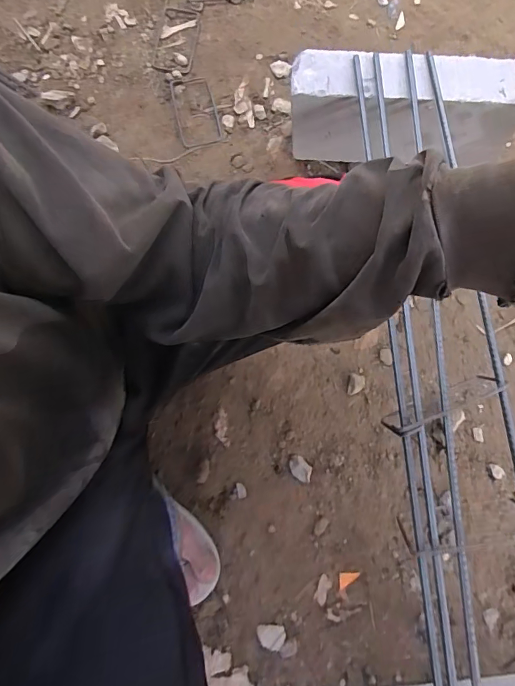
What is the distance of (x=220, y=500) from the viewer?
0.71 meters

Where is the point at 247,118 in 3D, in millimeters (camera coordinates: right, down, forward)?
(-19, -433, 764)

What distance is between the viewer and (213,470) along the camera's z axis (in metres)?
0.71

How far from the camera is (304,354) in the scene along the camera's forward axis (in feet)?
2.34

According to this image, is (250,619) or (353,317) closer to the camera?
(353,317)

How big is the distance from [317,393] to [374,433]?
10.6cm

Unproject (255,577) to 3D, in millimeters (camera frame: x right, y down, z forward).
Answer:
(8, 311, 686)

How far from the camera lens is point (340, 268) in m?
0.25

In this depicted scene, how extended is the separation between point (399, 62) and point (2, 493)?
63.8cm

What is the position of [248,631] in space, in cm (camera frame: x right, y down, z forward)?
(-0.1, 36.9, 67.8)

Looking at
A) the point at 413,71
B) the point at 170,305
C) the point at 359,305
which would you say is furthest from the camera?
the point at 413,71

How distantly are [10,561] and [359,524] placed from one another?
20.16 inches

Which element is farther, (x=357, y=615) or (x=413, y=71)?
(x=357, y=615)

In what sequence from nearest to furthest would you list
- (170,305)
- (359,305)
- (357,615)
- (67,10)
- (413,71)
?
(359,305)
(170,305)
(413,71)
(357,615)
(67,10)

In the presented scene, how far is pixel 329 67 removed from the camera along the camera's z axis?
1.766 ft

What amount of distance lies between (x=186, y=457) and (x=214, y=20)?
0.83 m

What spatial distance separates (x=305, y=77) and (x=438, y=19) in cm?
49.7

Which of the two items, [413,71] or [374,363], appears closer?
[413,71]

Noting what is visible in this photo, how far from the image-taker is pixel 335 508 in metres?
0.68

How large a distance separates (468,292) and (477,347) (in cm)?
9.2

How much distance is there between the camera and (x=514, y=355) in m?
0.68

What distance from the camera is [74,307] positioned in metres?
0.32

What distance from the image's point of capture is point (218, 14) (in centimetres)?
79.6
